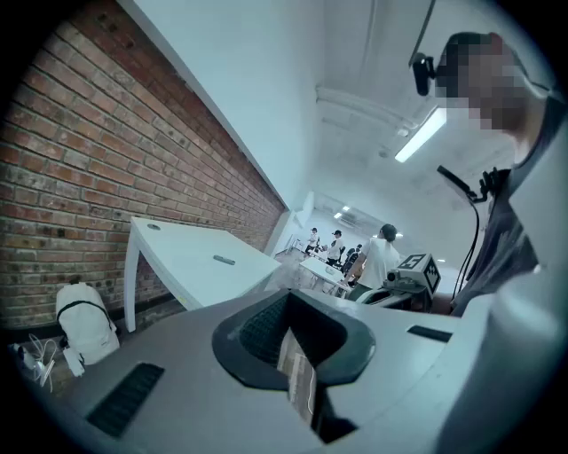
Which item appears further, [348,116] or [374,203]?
[374,203]

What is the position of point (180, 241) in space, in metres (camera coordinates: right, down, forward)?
(-0.483, 0.070, 0.522)

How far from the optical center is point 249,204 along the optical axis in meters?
1.54

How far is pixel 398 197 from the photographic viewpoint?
100.12 inches

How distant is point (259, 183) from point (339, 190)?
6.646 feet

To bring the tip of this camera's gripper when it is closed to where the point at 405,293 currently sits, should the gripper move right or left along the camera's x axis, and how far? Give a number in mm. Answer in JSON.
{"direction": "right", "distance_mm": 207}

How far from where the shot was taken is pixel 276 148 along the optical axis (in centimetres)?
121.7

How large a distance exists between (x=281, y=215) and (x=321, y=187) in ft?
3.64

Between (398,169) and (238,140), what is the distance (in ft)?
10.00

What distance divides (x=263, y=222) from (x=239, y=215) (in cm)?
76.6

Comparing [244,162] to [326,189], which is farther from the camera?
[326,189]

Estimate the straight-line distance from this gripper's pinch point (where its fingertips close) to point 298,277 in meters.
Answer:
3.79

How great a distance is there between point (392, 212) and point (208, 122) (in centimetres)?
349.4

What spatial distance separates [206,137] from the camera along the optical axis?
66.2 centimetres

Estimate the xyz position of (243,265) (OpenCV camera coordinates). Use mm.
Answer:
(-219, 203, 662)

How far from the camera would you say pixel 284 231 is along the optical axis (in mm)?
3086

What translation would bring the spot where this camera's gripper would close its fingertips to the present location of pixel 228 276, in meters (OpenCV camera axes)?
(-0.236, 0.145, 0.380)

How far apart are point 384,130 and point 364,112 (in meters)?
0.60

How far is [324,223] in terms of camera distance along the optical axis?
17.648 ft

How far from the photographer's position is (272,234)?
300.6 cm

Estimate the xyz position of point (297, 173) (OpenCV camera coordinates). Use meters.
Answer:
(0.197, -0.905, 2.196)

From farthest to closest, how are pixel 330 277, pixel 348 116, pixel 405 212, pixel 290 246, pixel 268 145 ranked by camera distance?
pixel 290 246 → pixel 405 212 → pixel 348 116 → pixel 330 277 → pixel 268 145

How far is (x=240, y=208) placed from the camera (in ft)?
4.58

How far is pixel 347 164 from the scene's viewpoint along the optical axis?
2811 mm

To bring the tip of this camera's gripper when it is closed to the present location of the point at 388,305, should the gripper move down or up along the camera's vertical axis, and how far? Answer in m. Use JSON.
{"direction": "down", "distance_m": 0.071}

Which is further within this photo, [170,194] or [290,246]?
[290,246]

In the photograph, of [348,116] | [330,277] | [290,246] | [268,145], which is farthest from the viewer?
[290,246]
